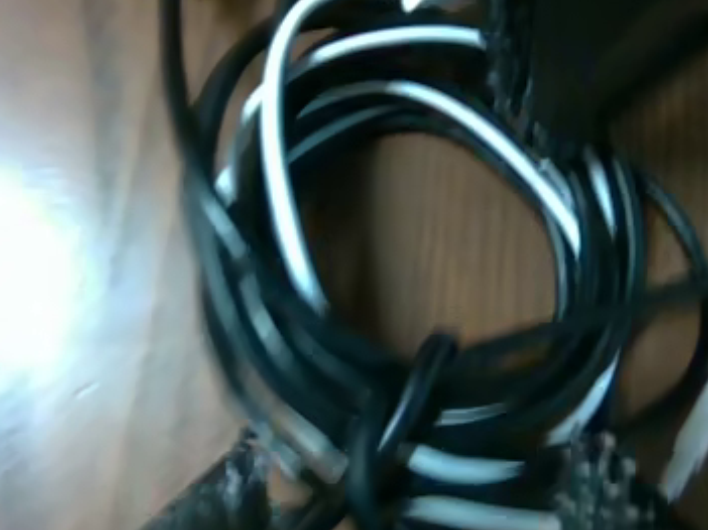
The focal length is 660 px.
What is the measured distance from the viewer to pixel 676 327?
0.528 feet

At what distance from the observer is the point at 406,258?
158 mm

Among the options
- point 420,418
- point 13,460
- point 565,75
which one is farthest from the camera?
point 13,460

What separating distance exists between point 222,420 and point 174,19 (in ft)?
0.300

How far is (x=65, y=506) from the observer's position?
0.145m

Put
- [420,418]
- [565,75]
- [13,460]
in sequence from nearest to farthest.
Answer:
[565,75] → [420,418] → [13,460]

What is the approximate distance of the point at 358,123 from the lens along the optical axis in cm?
15.3

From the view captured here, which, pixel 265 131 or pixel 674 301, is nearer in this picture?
pixel 265 131

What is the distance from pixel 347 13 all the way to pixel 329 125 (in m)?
0.027

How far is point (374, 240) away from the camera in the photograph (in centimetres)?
15.8

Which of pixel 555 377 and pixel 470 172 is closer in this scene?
pixel 555 377

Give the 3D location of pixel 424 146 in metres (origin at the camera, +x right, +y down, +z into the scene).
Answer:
(0.018, -0.030, 0.162)

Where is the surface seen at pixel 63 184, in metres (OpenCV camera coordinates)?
(-0.066, -0.018, 0.155)

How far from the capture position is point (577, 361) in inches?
5.38

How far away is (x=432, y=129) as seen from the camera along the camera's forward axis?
0.160 meters

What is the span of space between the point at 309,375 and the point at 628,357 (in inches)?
3.27

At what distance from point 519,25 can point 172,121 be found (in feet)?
0.255

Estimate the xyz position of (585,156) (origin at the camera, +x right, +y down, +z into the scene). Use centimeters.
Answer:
(5.3, -2.5, 14.6)

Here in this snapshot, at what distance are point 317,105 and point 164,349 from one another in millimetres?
65

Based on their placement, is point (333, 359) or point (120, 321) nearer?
point (333, 359)

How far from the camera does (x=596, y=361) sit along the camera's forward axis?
134mm

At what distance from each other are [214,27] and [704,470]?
0.164 meters

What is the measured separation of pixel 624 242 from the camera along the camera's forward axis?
147 mm
